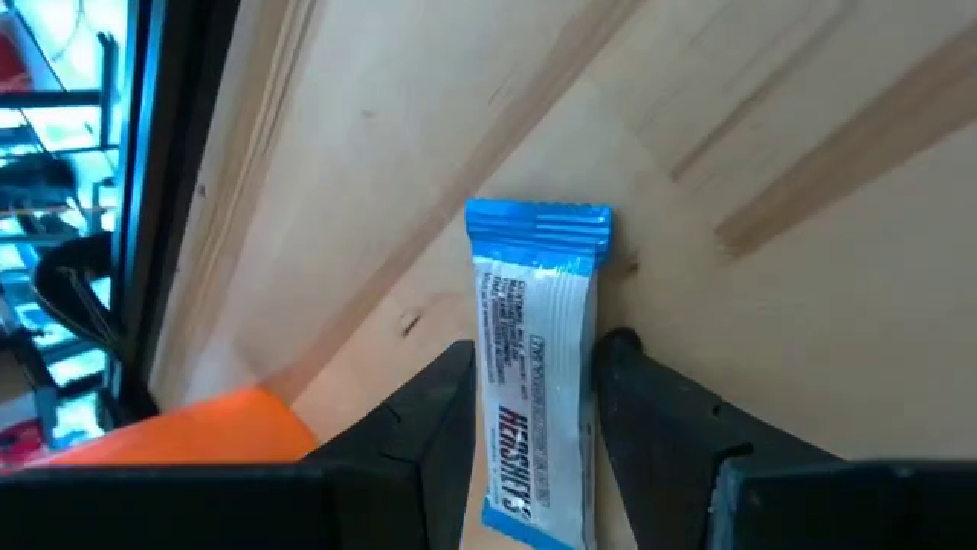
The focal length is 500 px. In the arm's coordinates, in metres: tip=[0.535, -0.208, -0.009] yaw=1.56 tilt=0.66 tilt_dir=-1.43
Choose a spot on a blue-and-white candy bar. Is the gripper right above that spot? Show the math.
Blue-and-white candy bar: pixel (533, 367)
Where the gripper would land: (546, 360)
Offset right in the picture ≈ 0.005 m, after correcting for the viewing angle (in raw pixels, the point is left of the landing spot)
Offset up in the picture ≈ 0.008 m
Picture right, in the arm's axes = (cos(yaw), sin(yaw)) = (cos(1.56), sin(1.56)) = (0.011, 1.000)
Picture up, in the arm's axes = (-sin(yaw), cos(yaw)) = (-1.000, 0.011)
Move = offset right × picture right + offset up × picture up = 0.005 × (0.011, 1.000) + 0.008 × (-1.000, 0.011) = (-0.008, 0.005) m
Target = tip + move = (0.535, -0.208) + (-0.008, 0.005) = (0.527, -0.203) m
Distance to move = √((-0.008)² + 0.005²) = 0.009 m
Lined up (within 0.02 m)? 0.009 < 0.02, so yes
